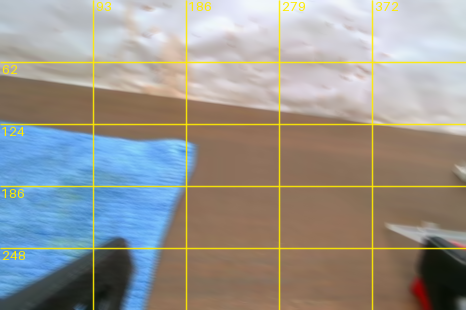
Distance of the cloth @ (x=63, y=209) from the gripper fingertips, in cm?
roughly 30.4 cm
